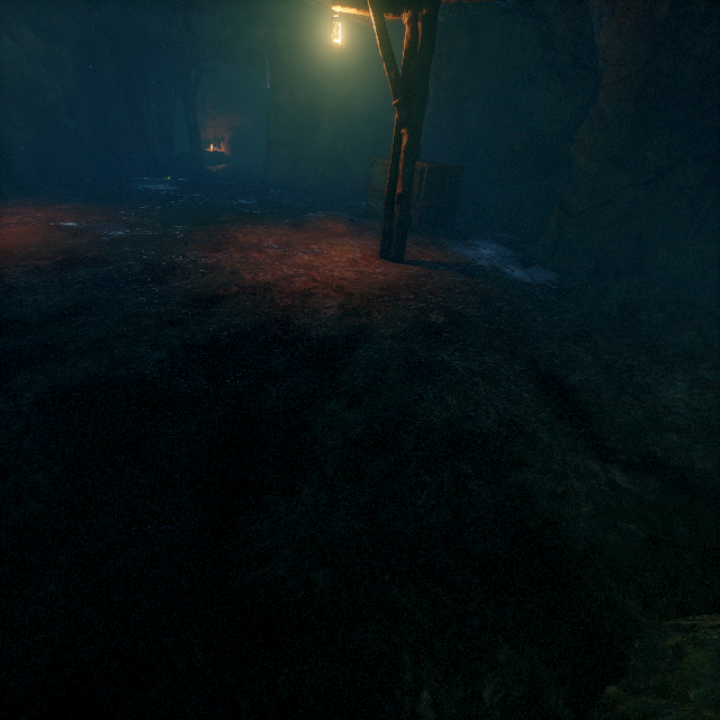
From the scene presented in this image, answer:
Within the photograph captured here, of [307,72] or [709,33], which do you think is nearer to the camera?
[709,33]

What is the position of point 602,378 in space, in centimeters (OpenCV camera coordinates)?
(306, 23, 455)

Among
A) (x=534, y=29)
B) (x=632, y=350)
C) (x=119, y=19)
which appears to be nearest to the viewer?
(x=632, y=350)

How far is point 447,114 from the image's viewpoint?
40.5ft

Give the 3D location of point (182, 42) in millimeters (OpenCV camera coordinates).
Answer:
(-6379, -11442, 12961)

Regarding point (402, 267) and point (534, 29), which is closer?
point (402, 267)

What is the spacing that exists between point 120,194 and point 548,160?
13.1 metres

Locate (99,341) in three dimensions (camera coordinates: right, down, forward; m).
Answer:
(-3.01, -0.21, 4.16)

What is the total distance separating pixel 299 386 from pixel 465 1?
8.67 meters

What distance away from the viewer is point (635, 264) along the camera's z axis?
25.2 ft

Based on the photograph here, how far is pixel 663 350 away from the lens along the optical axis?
5316 millimetres

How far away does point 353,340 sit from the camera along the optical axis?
194 inches

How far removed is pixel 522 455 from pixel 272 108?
15.3m

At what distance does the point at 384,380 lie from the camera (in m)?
3.95

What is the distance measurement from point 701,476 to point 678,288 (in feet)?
21.7

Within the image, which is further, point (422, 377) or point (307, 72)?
point (307, 72)

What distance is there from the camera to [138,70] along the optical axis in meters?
13.7

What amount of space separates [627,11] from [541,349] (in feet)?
20.8

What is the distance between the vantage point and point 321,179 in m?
14.7

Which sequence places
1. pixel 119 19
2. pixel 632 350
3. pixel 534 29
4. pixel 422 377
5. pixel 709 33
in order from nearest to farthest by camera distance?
pixel 422 377 → pixel 632 350 → pixel 709 33 → pixel 534 29 → pixel 119 19

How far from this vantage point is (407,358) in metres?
4.36

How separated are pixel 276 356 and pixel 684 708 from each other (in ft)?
13.4

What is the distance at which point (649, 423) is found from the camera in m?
3.82
